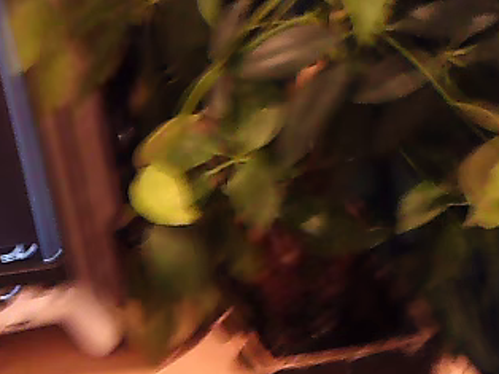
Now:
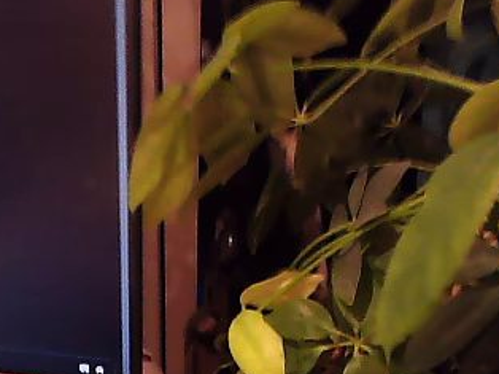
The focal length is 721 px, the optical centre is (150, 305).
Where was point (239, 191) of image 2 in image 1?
[121, 87]
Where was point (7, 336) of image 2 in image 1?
out of view
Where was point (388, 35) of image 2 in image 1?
out of view
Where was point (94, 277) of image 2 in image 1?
out of view
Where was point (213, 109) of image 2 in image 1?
out of view
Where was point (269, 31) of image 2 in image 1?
out of view
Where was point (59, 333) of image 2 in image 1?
out of view
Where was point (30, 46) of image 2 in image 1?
out of view
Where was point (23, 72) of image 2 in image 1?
out of view
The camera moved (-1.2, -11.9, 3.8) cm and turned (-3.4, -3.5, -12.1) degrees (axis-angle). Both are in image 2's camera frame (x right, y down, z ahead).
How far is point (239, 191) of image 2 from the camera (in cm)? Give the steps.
Same point in image 1: (121, 87)
Lens distortion: small
With the camera's turn undone = (121, 87) rotated by (3.4, 3.5, 12.1) degrees = (217, 43)
Disparity in y = 43 - 191 = -148 px
Pixels from centre = 43 - 305 = -262 px
Depth = (focal length × move down - pixels from centre × move ahead) / disparity = (721 × (-11.9) - (-262) × 3.8) / (-148) = (-8579.9 - (-995.6)) / (-148) = -7584.3 / (-148) = 51.2 cm
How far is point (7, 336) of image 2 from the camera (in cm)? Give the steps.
Same point in image 1: out of view, so can't triangulate
Estimated depth ≈ 46.0 cm
